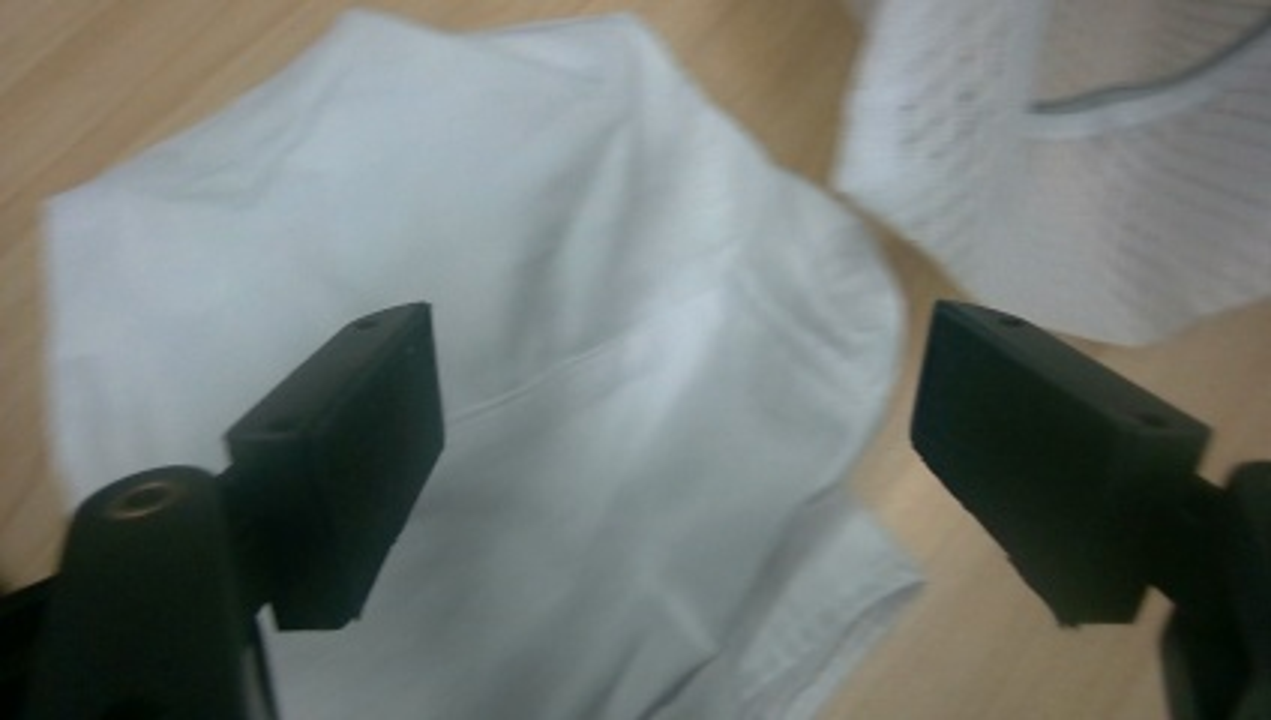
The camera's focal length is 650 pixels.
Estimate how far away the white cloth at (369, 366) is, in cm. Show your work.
Real size ≈ 24.6 cm
Edges: (52, 366), (894, 366)
Size in pixels = 894 - 52 = 842 px
Depth = focal length * real size / size in pixels = 650 * 24.6 / 842 = 19.0 cm
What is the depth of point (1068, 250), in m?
0.20
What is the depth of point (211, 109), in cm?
21.0
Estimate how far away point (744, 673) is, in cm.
17.0
